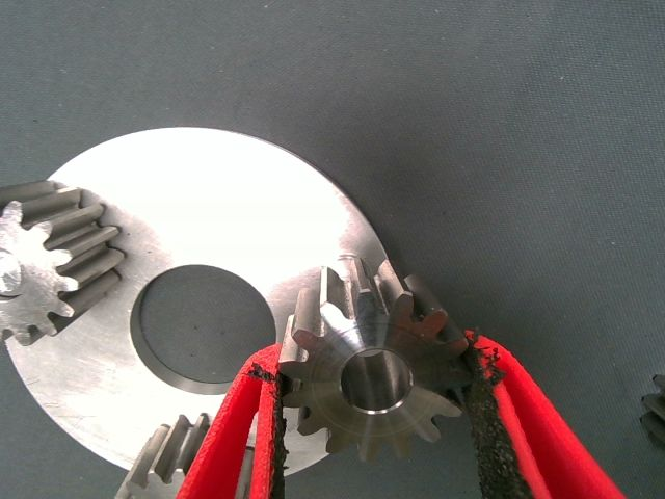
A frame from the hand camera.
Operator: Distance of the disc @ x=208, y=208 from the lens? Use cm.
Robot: 12.4 centimetres
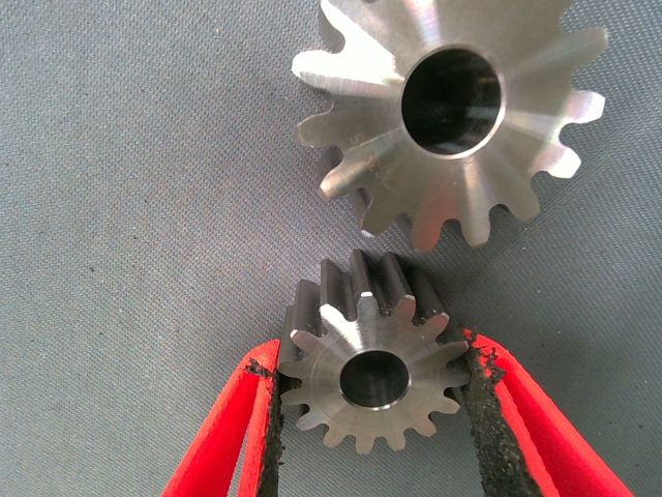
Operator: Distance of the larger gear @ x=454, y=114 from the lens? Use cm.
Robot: 7.6 centimetres
